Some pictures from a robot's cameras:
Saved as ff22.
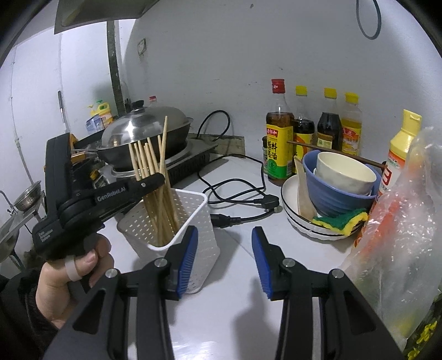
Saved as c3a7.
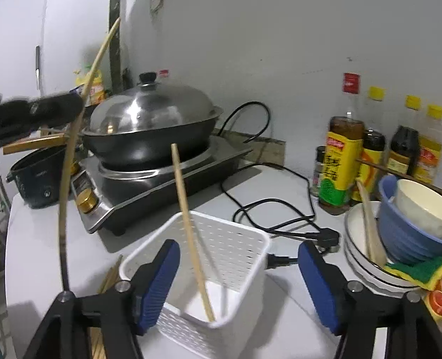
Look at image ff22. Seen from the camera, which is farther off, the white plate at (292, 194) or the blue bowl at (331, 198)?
the white plate
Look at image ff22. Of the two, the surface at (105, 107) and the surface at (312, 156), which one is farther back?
the surface at (105, 107)
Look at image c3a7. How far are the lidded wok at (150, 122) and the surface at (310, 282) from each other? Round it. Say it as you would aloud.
thirty-five centimetres
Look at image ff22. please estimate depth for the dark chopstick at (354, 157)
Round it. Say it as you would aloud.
twenty-seven centimetres
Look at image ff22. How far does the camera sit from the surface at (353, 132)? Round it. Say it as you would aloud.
thirty centimetres
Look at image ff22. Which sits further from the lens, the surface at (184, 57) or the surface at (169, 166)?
the surface at (184, 57)
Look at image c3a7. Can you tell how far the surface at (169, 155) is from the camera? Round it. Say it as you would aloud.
thirty-nine centimetres
